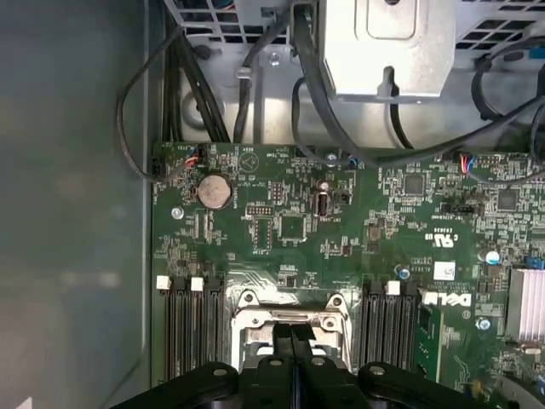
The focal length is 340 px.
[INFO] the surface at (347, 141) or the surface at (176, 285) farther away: surface at (176, 285)
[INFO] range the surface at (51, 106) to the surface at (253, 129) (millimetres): 125
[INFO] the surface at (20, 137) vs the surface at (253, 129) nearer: surface at (20, 137)
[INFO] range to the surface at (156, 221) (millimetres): 216
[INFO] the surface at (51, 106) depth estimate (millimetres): 123
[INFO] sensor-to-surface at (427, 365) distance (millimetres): 193
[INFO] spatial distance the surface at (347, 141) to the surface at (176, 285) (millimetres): 127
